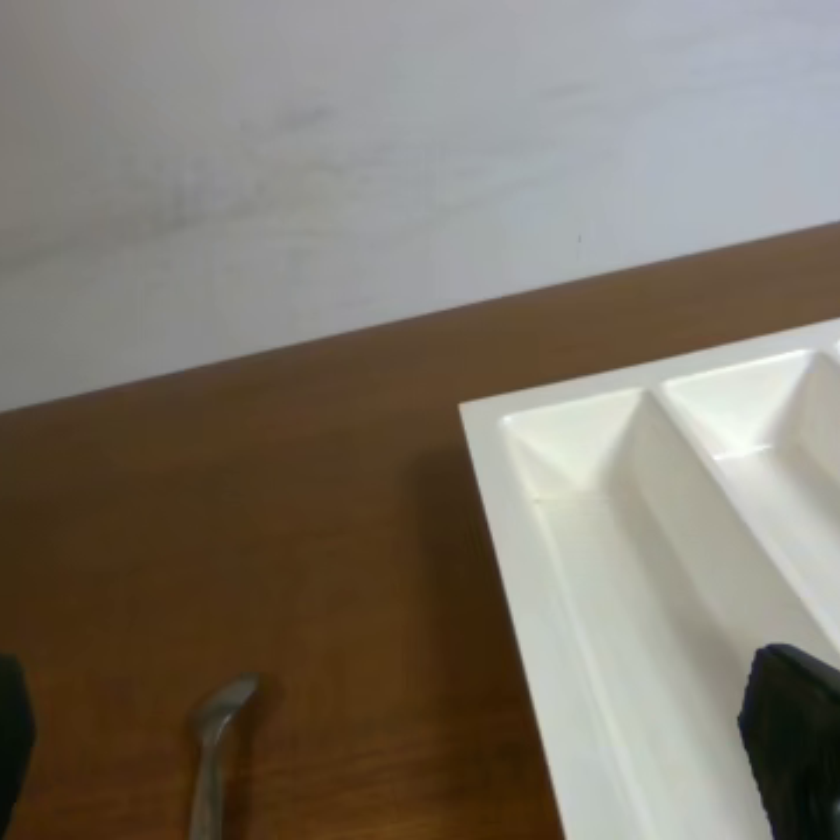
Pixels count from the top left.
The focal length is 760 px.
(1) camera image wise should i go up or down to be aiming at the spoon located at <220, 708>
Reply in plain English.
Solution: The answer is down.
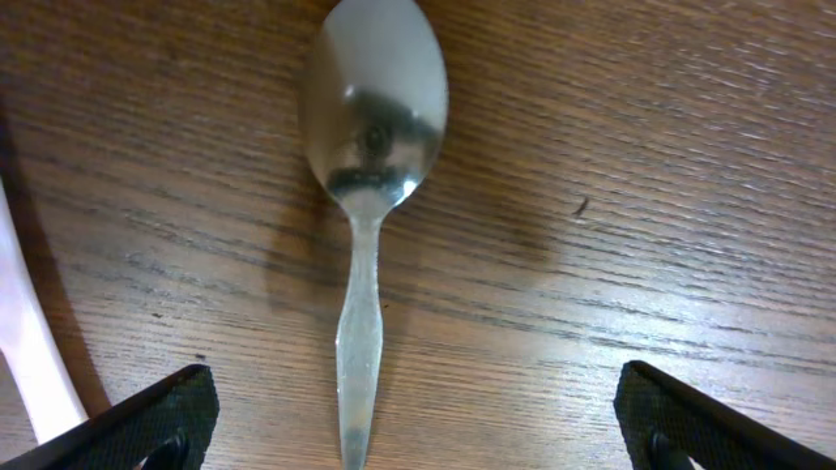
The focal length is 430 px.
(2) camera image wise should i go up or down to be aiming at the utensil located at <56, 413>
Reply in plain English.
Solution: The answer is down.
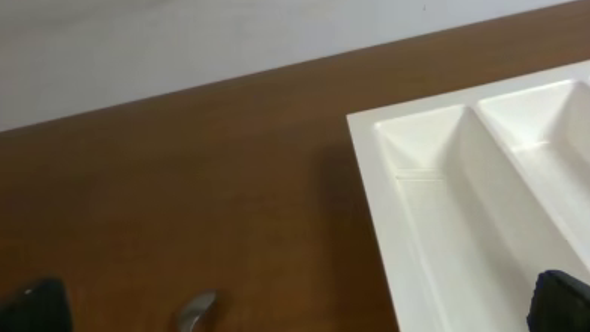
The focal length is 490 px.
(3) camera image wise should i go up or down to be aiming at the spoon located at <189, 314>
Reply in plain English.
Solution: The answer is down.
